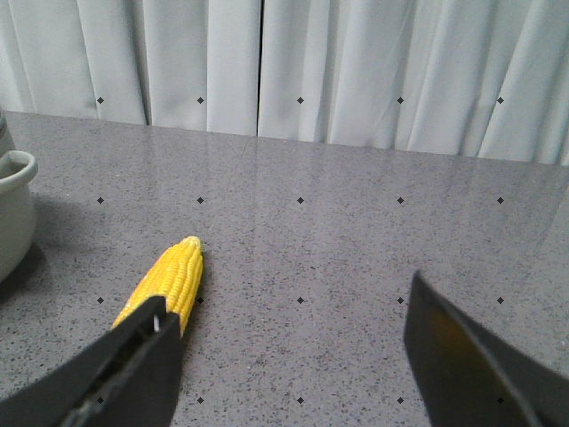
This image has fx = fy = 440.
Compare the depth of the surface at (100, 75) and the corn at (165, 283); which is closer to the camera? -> the corn at (165, 283)
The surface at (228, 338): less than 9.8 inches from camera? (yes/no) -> no
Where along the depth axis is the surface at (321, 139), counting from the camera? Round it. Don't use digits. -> thirty-one inches
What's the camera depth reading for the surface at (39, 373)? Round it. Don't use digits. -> thirteen inches
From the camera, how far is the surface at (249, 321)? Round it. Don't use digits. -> sixteen inches
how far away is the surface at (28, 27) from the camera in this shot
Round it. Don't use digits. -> twenty-eight inches
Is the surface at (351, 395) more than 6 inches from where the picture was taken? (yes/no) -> yes
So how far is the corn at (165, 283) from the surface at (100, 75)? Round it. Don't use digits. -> twenty-one inches
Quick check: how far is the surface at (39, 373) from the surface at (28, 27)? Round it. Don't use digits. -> twenty-four inches
